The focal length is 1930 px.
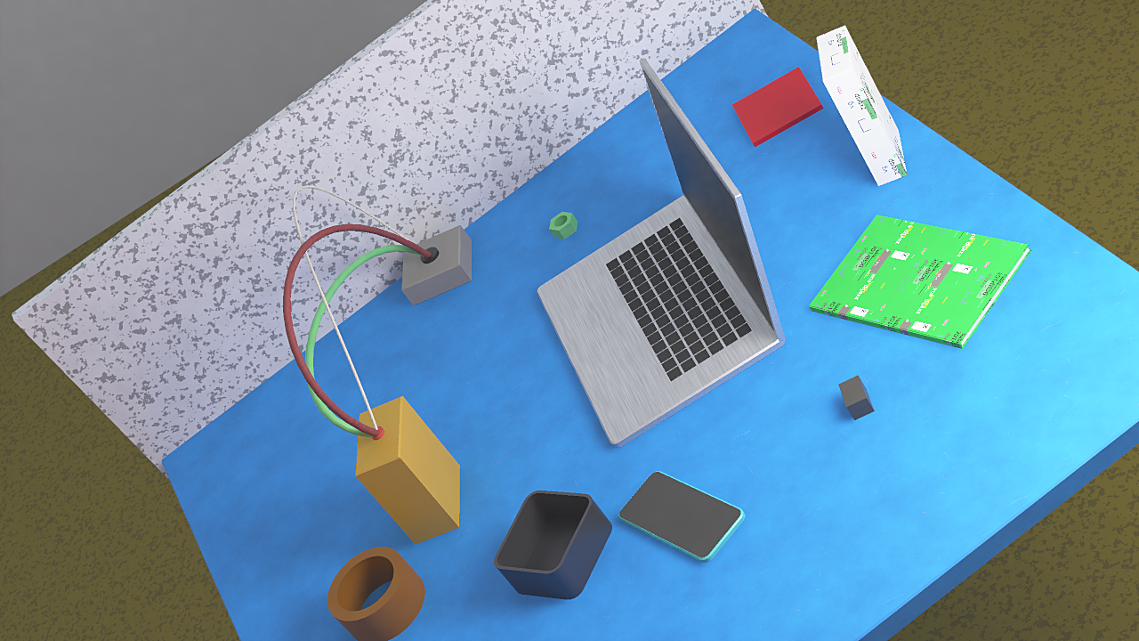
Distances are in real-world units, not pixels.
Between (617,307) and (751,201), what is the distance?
21.8 centimetres

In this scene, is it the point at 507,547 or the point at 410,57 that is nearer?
the point at 507,547

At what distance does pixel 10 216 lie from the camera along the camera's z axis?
4.720 meters

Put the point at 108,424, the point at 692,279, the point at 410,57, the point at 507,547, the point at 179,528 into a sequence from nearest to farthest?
the point at 507,547 → the point at 692,279 → the point at 410,57 → the point at 179,528 → the point at 108,424

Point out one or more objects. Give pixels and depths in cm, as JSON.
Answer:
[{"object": "nut", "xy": [563, 225], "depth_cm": 254.7}]

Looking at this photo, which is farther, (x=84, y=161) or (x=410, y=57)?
(x=84, y=161)

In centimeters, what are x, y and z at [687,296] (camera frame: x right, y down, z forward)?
(14.3, -2.9, 233.2)

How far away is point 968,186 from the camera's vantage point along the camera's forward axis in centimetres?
224.3

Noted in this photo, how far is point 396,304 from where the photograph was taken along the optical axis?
2.642 meters

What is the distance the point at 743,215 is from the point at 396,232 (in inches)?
25.73

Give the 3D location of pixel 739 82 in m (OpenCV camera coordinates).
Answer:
(0.229, -0.322, 2.606)

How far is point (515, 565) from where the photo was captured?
7.063 feet

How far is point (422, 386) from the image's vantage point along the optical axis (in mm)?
2488

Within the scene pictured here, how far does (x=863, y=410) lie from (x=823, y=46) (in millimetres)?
459

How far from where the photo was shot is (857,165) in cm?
236.7

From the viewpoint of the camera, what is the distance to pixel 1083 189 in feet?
10.610

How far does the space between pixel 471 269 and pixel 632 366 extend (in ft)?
1.290

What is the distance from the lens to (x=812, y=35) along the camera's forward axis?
3.910 m
